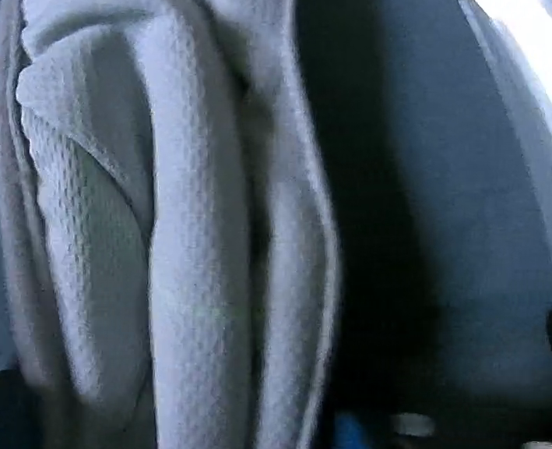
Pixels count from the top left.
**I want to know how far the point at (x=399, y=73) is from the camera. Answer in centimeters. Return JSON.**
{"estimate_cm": 10.1}

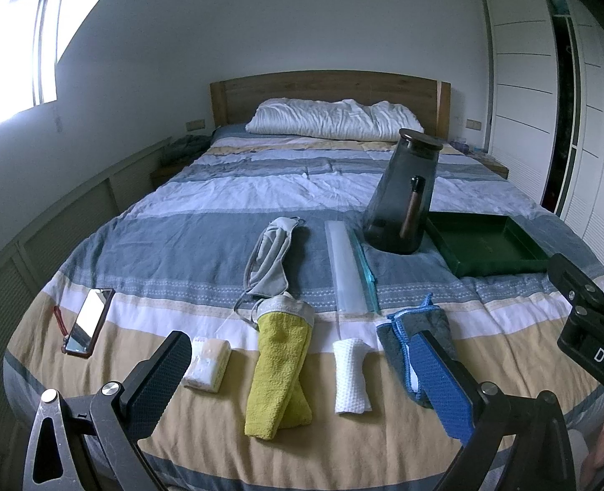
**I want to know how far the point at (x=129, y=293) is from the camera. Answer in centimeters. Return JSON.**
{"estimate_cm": 40.8}

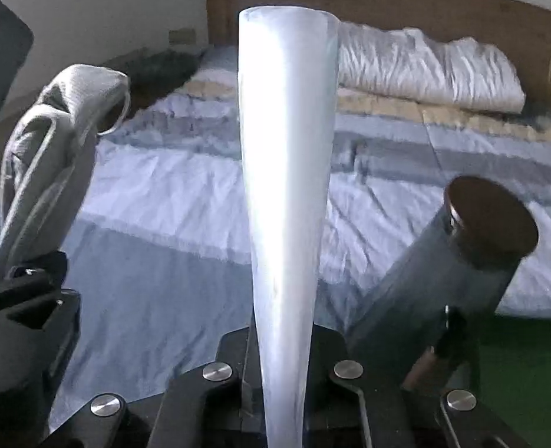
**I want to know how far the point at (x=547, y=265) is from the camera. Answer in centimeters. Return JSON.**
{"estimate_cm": 48.6}

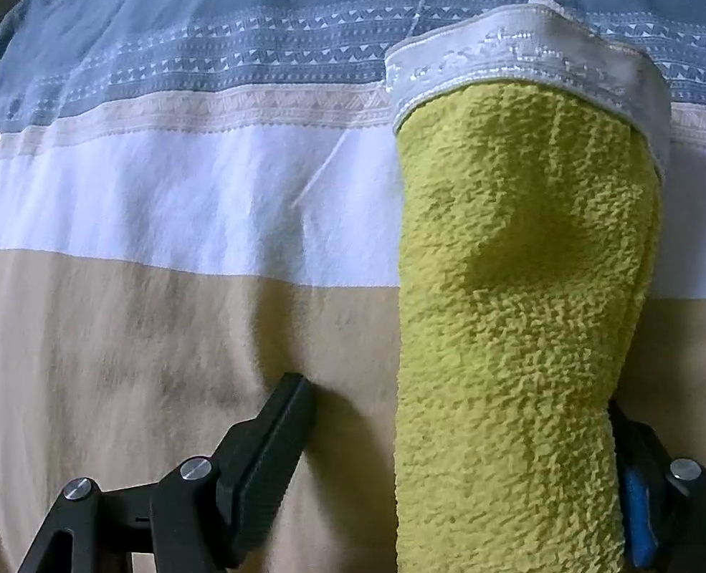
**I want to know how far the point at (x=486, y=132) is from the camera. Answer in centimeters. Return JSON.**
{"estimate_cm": 7.9}

